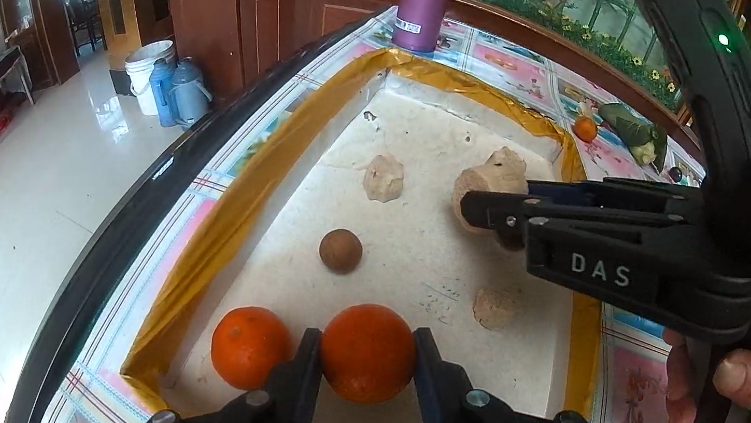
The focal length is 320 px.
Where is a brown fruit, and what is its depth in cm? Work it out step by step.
Position in the image: (340, 249)
Edges: (325, 235), (356, 266)
Size in pixels = √((356 - 325)² + (266 - 235)²) = 44 px
True size ≈ 2.2 cm
Distance = focal length · true size / size in pixels = 320 · 2.2 / 44 = 16.0 cm
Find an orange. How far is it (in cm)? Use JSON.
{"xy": [369, 352], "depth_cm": 9.8}
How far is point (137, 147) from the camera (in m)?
1.226
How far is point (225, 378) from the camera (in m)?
0.108
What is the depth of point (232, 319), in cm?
11.7
